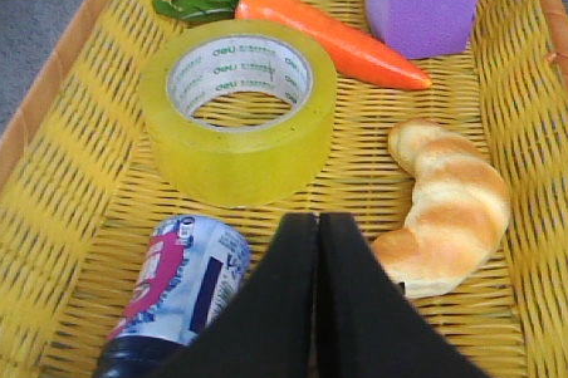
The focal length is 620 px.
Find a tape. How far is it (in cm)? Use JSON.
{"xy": [221, 165], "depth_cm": 31.7}
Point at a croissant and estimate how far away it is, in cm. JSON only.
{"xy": [459, 216], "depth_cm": 29.6}
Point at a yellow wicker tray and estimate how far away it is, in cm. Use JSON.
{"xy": [25, 284], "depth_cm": 27.6}
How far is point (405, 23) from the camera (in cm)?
40.6
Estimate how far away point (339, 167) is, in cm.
36.8
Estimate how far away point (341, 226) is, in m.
0.10
